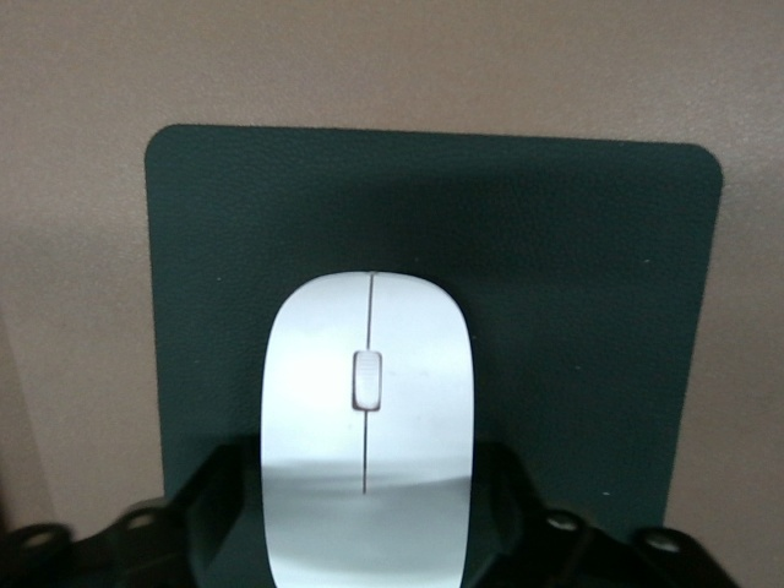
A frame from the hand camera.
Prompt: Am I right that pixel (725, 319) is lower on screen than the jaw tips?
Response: No.

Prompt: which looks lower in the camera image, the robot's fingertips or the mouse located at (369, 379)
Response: The robot's fingertips.

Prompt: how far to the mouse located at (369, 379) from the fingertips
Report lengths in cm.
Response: About 5.5 cm.

